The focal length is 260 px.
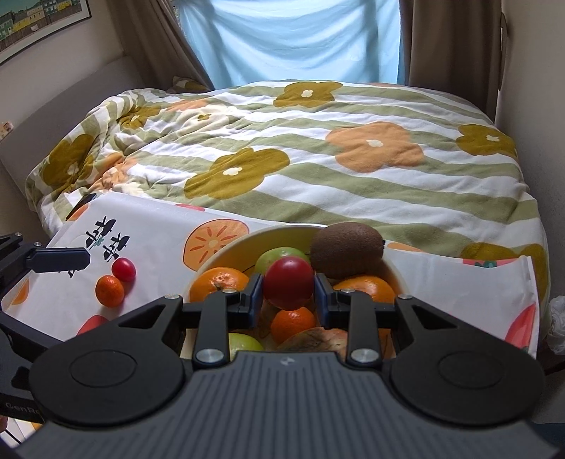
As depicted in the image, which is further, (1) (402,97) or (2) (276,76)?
(2) (276,76)

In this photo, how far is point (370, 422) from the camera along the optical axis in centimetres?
3.6

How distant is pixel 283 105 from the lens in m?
1.006

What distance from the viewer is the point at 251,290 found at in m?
0.116

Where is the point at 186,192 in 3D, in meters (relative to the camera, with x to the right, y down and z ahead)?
(-0.283, -0.071, 0.718)

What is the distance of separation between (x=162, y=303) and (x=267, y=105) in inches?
42.25

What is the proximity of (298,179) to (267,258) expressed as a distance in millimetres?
448

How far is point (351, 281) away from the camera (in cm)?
19.5

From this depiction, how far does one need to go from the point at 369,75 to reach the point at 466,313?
1412 millimetres

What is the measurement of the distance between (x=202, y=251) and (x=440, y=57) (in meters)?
1.288

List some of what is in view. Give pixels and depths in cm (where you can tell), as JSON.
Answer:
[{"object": "white plastic bag", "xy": [557, 318]}, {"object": "bowl", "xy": [230, 247], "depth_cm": 25.5}, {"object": "cherry tomato", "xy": [124, 269], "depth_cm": 27.5}, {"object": "green-striped flower quilt", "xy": [318, 148], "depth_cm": 73.0}, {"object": "small mandarin", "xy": [109, 290], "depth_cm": 24.7}, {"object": "red tomato", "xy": [289, 287], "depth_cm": 13.2}]

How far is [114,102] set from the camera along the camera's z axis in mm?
960

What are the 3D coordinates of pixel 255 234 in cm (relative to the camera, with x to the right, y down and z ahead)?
(-3.0, 1.7, 26.0)

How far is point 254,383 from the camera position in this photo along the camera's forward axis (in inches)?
1.91

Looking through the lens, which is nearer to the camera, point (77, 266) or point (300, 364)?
point (300, 364)

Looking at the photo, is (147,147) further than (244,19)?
No

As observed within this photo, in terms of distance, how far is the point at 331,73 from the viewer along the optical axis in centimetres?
131.4

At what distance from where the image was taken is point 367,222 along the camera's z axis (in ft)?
1.739
